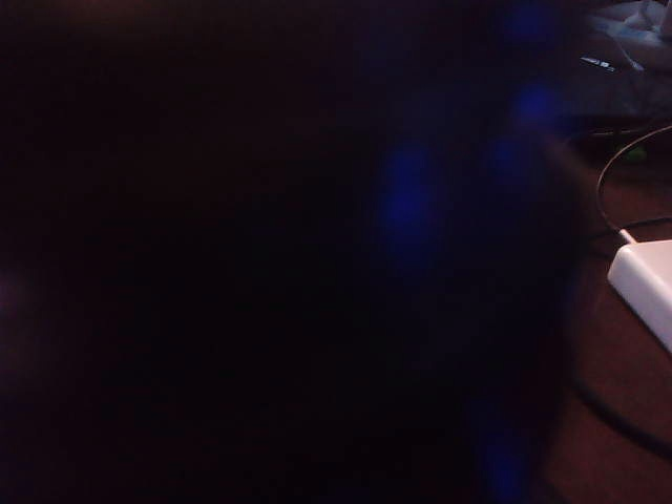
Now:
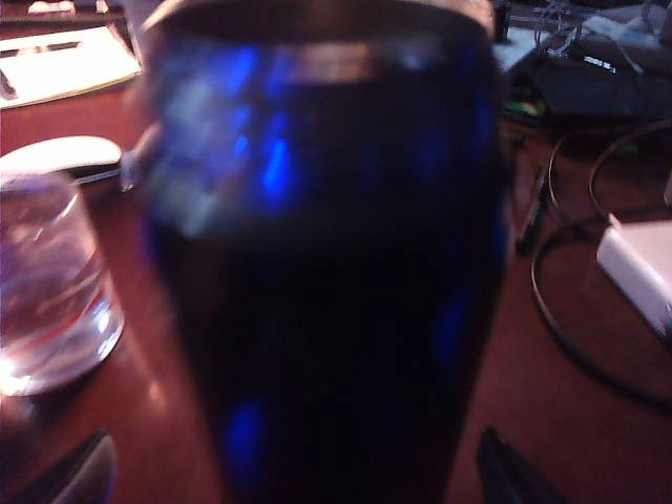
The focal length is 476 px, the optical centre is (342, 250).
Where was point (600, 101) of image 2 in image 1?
[602, 102]
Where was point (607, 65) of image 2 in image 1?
[605, 64]
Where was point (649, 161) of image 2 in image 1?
[657, 166]
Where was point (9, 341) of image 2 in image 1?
out of view
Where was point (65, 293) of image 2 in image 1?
out of view
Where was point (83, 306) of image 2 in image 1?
out of view
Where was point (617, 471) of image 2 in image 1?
out of view
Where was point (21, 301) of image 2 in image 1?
out of view
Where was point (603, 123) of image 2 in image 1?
[606, 126]
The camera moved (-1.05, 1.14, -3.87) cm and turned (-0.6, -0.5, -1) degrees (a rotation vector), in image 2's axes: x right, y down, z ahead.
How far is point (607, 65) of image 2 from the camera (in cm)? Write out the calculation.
Same point in image 1: (605, 64)
Lens distortion: small
With the camera's turn undone = (605, 64) rotated by (0.6, 0.5, 1) degrees = (615, 62)
Shift in x = 615 - 607 = 8 px, too small to triangulate
Estimated depth ≈ 63.4 cm
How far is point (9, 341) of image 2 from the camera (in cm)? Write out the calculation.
Same point in image 1: out of view, so can't triangulate
Estimated depth ≈ 23.2 cm
